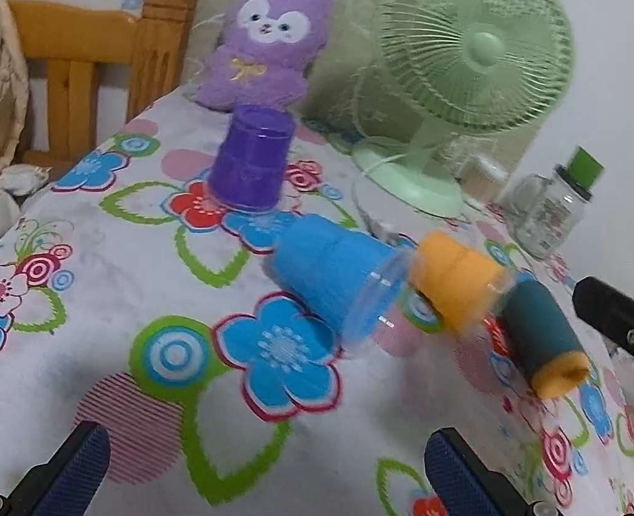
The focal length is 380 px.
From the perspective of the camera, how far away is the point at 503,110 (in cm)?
35.1

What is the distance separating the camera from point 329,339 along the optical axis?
0.252 metres

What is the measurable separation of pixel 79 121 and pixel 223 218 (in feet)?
1.437

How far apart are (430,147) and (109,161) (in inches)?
15.10

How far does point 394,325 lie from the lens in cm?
28.7

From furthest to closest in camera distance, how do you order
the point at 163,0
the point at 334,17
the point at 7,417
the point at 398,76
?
the point at 334,17 → the point at 163,0 → the point at 398,76 → the point at 7,417

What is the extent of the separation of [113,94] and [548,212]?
2.314ft

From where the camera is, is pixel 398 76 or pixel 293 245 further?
pixel 398 76

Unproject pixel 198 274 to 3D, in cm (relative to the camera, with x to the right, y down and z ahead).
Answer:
(-8.0, 1.0, 25.0)

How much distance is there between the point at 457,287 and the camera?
0.286 m

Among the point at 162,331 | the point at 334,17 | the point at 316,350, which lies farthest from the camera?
the point at 334,17

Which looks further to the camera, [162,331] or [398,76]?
[398,76]

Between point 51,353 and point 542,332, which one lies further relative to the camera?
point 542,332

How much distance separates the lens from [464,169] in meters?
0.571

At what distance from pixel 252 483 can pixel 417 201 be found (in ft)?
1.263

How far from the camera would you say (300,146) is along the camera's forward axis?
0.472m

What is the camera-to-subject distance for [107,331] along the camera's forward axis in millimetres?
192

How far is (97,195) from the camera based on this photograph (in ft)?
0.897

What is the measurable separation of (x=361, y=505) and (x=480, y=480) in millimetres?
123

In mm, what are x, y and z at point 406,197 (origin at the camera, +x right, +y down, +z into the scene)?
(112, -77, 461)

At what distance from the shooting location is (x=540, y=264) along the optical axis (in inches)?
20.87

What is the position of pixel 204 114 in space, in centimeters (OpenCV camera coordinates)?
(-13.8, -19.0, 45.4)

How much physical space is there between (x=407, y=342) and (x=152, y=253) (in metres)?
0.198
